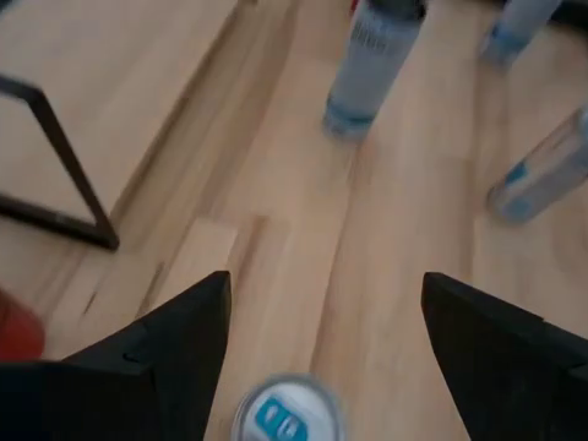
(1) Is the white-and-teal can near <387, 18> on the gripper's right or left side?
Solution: right
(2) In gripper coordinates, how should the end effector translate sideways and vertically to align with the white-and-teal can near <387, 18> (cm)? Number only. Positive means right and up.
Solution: 5.8, 10.2
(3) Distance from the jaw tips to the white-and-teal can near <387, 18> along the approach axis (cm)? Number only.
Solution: 25.0
